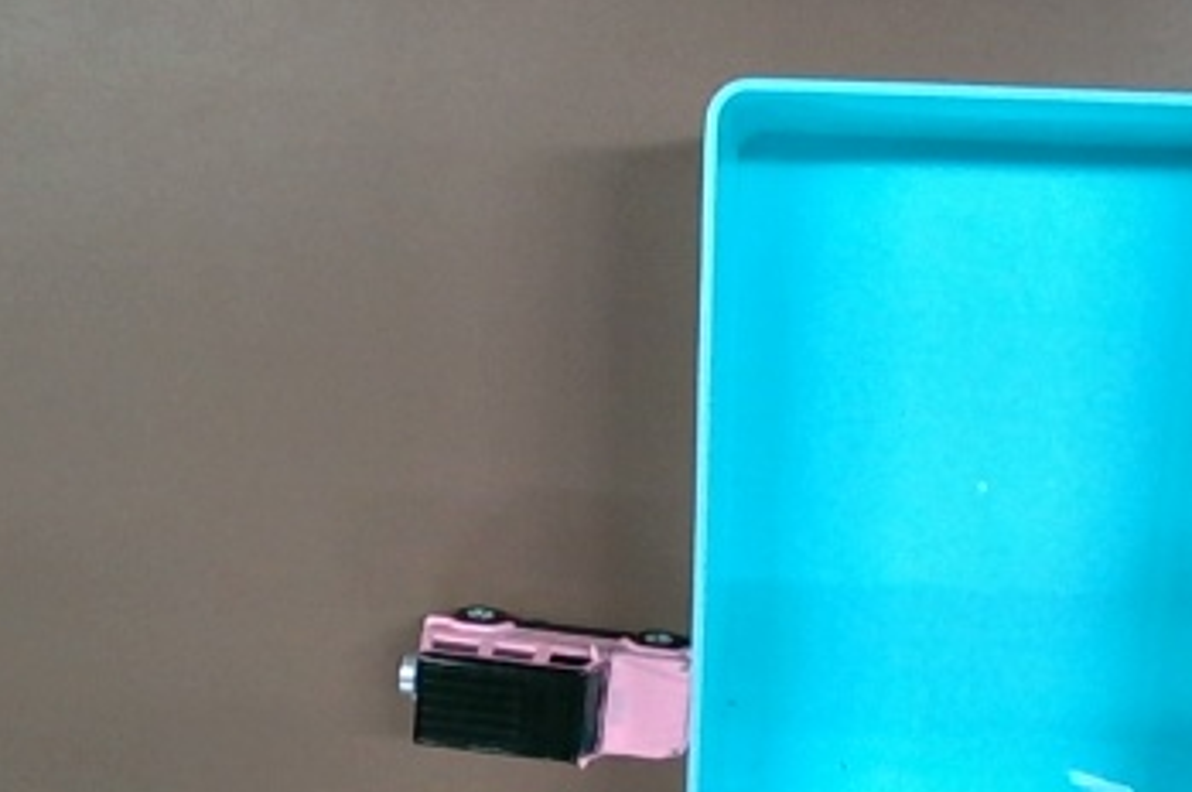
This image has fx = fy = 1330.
the pink jeep toy @ (493,681) tip-to-tip length (cm) ... 12.2
the pink jeep toy @ (493,681) physical width (cm) ... 5.4
estimated 3D distance, the pink jeep toy @ (493,681) to the turquoise bin @ (1040,346) (cm) ... 26.9
